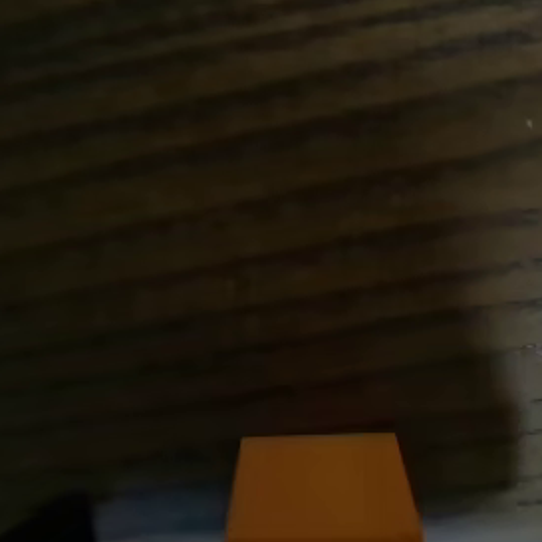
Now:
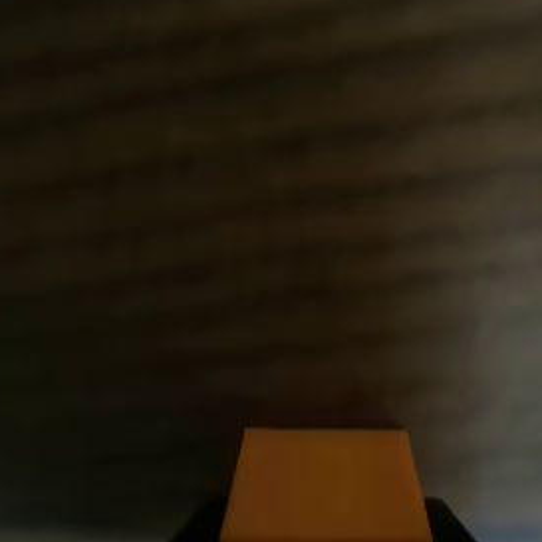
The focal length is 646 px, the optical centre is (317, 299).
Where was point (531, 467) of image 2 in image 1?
[503, 501]
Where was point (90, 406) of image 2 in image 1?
[81, 452]
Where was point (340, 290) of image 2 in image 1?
[314, 339]
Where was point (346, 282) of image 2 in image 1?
[320, 331]
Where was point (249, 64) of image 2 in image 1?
[222, 133]
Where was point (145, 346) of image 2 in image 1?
[132, 395]
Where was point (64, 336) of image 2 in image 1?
[56, 387]
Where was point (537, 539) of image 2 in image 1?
out of view
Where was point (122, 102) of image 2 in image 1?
[105, 171]
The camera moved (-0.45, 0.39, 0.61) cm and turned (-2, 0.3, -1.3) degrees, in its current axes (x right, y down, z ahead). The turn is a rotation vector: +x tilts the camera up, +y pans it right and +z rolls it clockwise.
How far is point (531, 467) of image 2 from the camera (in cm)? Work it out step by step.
Same point in image 1: (503, 501)
Lens distortion: small
Corrected for the turn = (503, 501) rotated by (2, -0.3, 1.3) degrees = (493, 480)
Disparity in x = 493 - 531 = -38 px
Pixels from centre = 493 - 317 = 176 px
Depth = (focal length * move right - pixels from centre * move ahead) / disparity = (646 * (-0.45) - 176 * 0.61) / (-38) = (-290.7 - 107.36) / (-38) = -398.06 / (-38) = 10.5 cm
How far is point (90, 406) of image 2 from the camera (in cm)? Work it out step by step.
Same point in image 1: (81, 452)
Lens distortion: small
Corrected for the turn = (81, 452) rotated by (2, -0.3, 1.3) degrees = (76, 423)
Disparity in y = 423 - 406 = 17 px
Pixels from centre = 423 - 299 = 124 px
Depth = (focal length * move down - pixels from centre * move ahead) / disparity = (646 * 0.39 - 124 * 0.61) / 17 = (251.94 - 75.64) / 17 = 176.3 / 17 = 10.4 cm
